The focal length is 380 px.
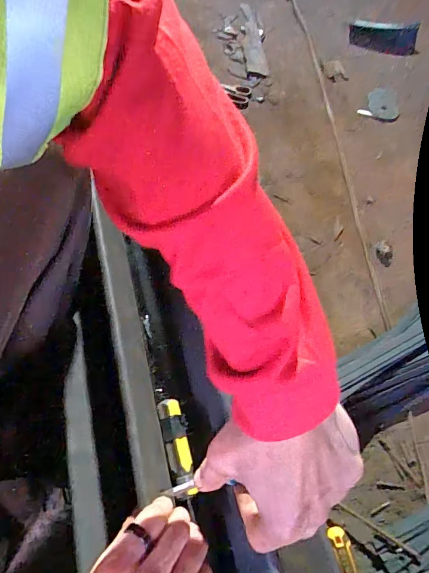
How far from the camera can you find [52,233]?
1.113ft

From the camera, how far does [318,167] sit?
0.909 m

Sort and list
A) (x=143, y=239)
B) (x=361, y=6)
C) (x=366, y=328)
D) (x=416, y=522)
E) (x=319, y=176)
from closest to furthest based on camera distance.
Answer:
(x=143, y=239), (x=416, y=522), (x=366, y=328), (x=319, y=176), (x=361, y=6)

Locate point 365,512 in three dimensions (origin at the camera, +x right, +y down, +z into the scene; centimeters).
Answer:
(22.9, 34.3, 57.7)

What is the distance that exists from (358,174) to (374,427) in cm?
57.2

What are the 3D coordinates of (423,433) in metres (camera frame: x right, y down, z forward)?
(0.353, 0.248, 0.641)

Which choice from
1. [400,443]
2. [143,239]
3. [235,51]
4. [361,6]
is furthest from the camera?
[361,6]

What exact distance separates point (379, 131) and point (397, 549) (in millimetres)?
919

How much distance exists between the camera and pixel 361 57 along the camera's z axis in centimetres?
115.7

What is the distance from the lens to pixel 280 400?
0.207m

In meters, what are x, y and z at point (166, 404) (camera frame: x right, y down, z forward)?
(-0.046, 0.114, 0.366)

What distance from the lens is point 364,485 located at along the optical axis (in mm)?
596

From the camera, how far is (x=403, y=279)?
2.549 ft

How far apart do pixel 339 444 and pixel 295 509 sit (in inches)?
1.89

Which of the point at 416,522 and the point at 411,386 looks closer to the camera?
the point at 416,522

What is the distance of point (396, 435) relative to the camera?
0.633 m

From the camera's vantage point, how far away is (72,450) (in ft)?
1.181

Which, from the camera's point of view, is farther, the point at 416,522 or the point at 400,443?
the point at 400,443

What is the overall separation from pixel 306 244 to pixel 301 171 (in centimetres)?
20.9

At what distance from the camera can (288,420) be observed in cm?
21.4

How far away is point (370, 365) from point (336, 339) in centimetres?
9.2

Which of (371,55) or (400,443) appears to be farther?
(371,55)

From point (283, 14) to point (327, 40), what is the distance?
0.612 feet
